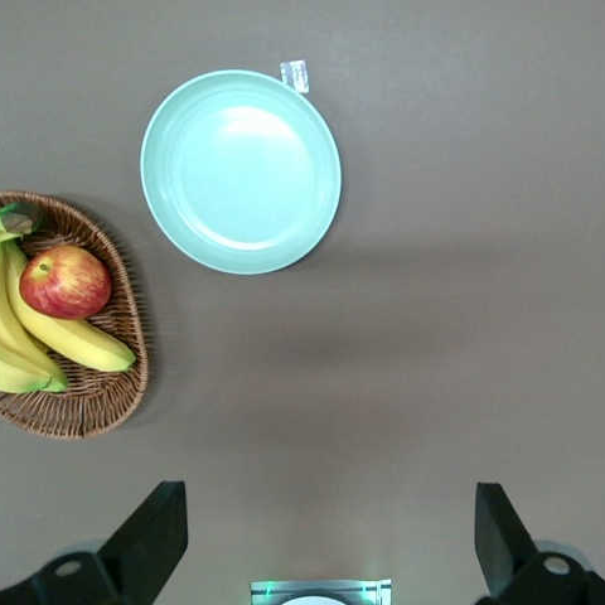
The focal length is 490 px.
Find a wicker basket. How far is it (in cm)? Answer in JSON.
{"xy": [100, 400], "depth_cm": 56.9}
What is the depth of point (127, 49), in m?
0.471
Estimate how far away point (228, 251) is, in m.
0.521
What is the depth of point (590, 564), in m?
0.677
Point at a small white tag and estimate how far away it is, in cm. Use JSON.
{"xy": [293, 69], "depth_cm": 47.8}
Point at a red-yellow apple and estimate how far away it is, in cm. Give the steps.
Location: (63, 282)
Opposite edges: (65, 245), (65, 318)
Apparent span = 318 − 245 = 73 px
Physical span ≈ 7.2 cm
Depth = focal length × physical span / apparent span = 490 × 7.2 / 73 = 48.3 cm
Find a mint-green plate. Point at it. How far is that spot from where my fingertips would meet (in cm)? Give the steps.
Where the fingertips would meet: pixel (332, 492), depth ≈ 16.4 cm
Mint-green plate: pixel (242, 177), depth ≈ 50.5 cm
Ahead = object depth − fingertip depth = 50.5 − 16.4 = 34.1 cm
Right of the fingertips ≈ -11.4 cm
Down from the fingertips ≈ -19.8 cm
Straight-line distance = √(ahead² + right² + down²) = √(34.1² + (-11.4)² + (-19.8)²) = 41.0 cm
